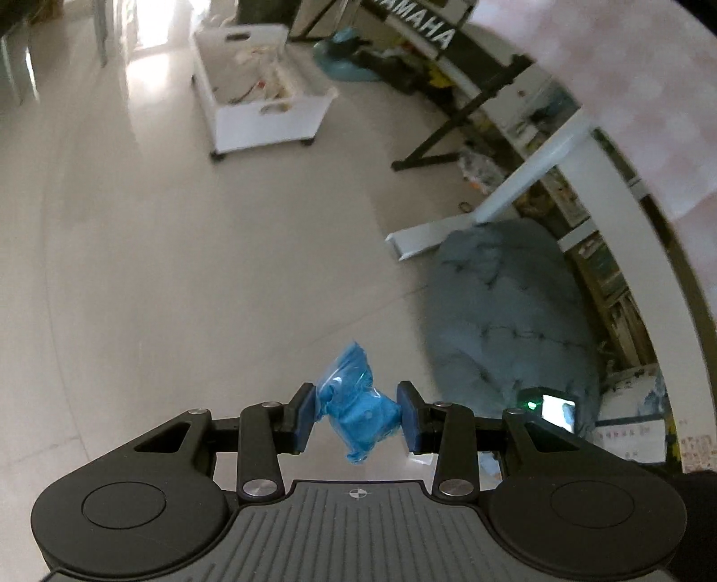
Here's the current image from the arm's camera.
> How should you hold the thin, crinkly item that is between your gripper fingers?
Gently but securely, without tearing it
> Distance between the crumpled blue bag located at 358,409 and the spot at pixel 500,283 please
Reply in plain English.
The estimated distance from the spot at pixel 500,283 to the crumpled blue bag located at 358,409 is 66.1 cm.
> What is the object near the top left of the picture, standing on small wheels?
It is a white open bin with some things inside.
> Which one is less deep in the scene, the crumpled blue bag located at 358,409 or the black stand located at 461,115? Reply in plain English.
Measured from the camera, the closer of the crumpled blue bag located at 358,409 and the black stand located at 461,115 is the crumpled blue bag.
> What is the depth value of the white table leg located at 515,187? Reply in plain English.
The white table leg located at 515,187 appears at a camera distance of 67.0 cm.
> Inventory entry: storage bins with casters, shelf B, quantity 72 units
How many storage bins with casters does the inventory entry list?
The entry lists 72 units.
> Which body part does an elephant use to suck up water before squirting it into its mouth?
Its trunk
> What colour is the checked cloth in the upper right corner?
Pink and white
